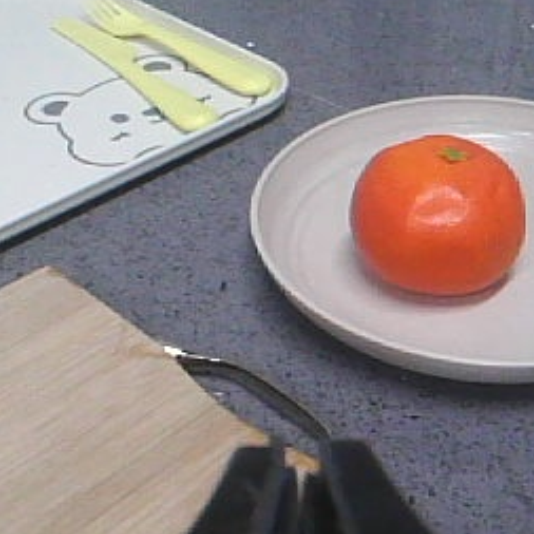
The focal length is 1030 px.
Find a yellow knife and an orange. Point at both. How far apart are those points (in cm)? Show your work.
Yellow knife: pixel (174, 100), depth ≈ 56.2 cm
Orange: pixel (435, 205), depth ≈ 40.4 cm
Offset in the image plane ≈ 13.9 cm
Depth offset = 56.2 − 40.4 = 15.8 cm
Total distance = √(offset in the image plane² + depth offset²) = √(13.9² + 15.8²) = 21.0 cm
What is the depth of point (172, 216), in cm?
49.1
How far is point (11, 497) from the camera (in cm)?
33.5
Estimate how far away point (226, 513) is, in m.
0.103
